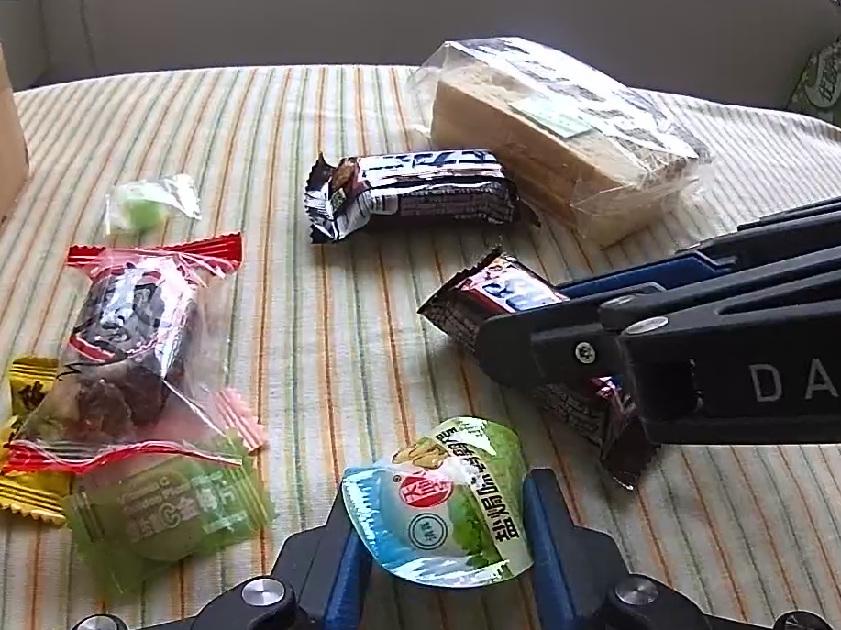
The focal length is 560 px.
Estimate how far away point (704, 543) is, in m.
0.130
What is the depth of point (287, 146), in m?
0.222
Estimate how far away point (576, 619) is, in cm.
7.3
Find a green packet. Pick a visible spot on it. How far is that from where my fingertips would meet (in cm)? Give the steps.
Where the fingertips would meet: pixel (447, 484), depth ≈ 13.1 cm
Green packet: pixel (437, 514), depth ≈ 10.0 cm
Ahead = object depth − fingertip depth = 10.0 − 13.1 = -3.1 cm
Right of the fingertips ≈ -0.2 cm
Down from the fingertips ≈ -0.2 cm
Total distance = √(ahead² + right² + down²) = √((-3.1)² + (-0.2)² + (-0.2)²) = 3.1 cm
